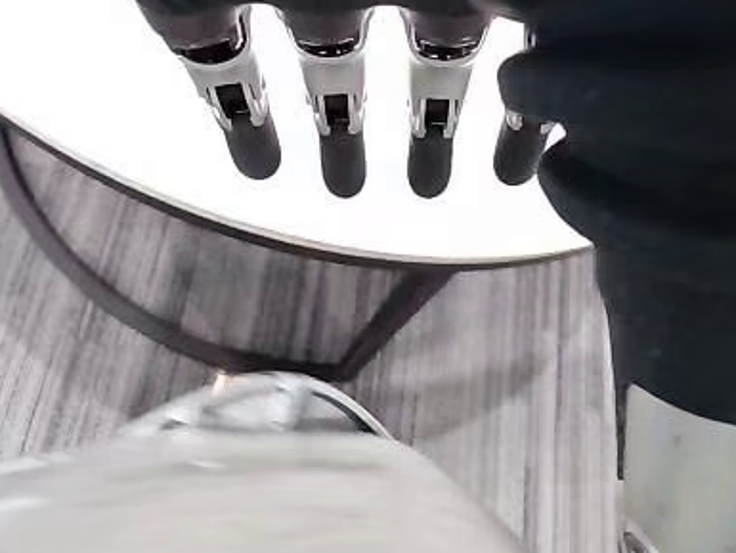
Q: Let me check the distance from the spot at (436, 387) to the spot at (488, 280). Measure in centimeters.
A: 16.0 centimetres.
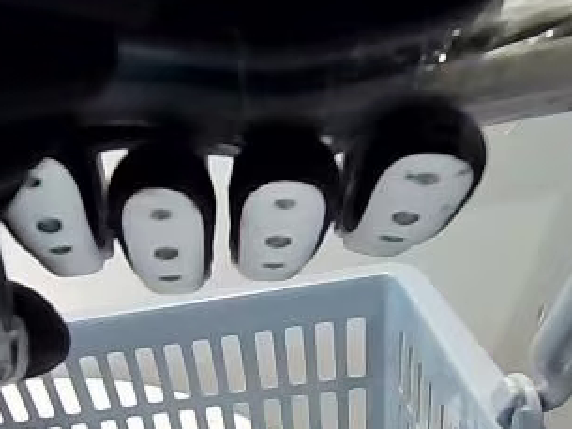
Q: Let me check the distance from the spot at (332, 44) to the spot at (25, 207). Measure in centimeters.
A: 4.6 centimetres.
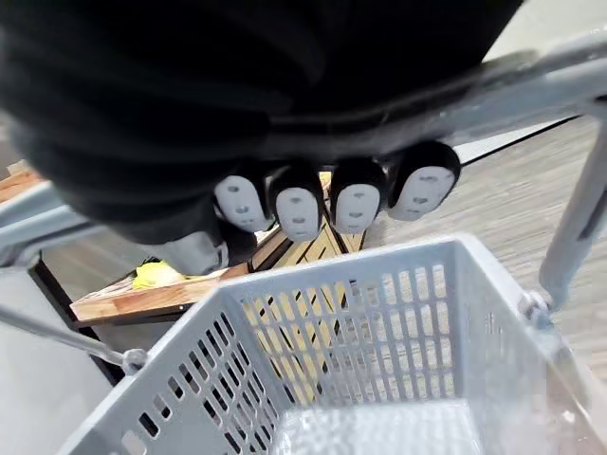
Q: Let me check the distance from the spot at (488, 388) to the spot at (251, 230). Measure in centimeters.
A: 19.9 centimetres.
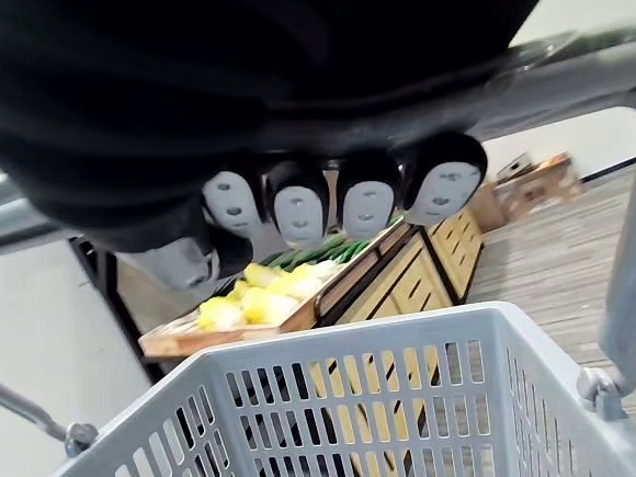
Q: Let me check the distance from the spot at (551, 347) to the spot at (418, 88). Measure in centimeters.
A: 15.4 centimetres.
